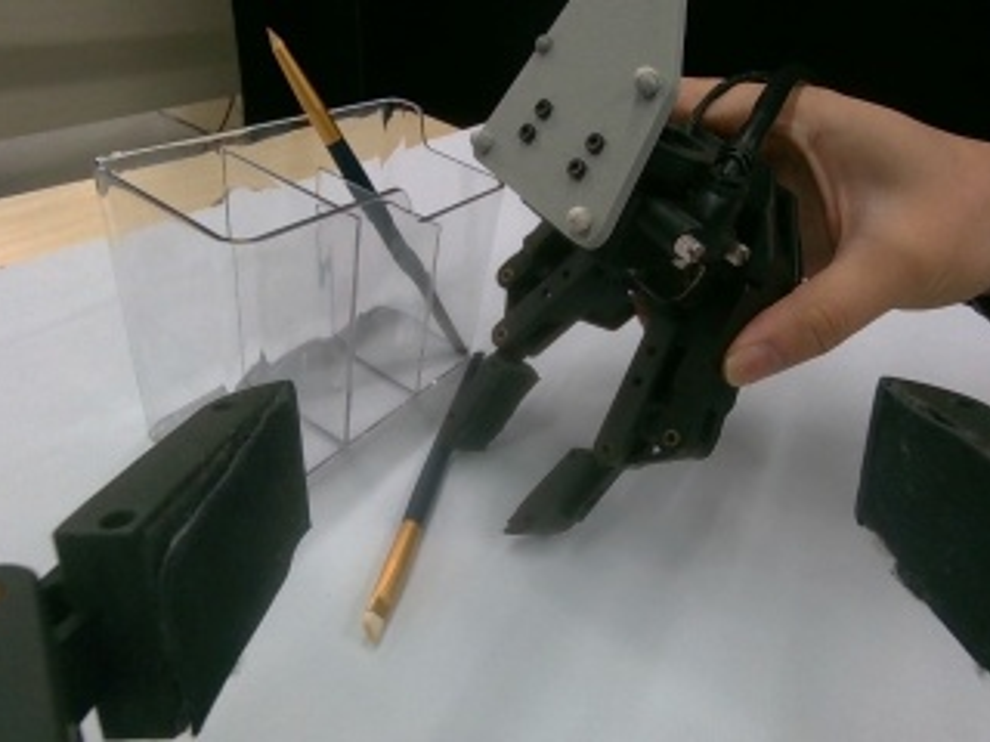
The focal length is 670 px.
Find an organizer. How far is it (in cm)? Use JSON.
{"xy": [286, 270], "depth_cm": 17.9}
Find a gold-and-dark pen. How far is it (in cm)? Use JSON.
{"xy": [317, 115], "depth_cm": 23.4}
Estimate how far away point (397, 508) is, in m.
0.235
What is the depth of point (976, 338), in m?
0.429
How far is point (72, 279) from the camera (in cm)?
30.2
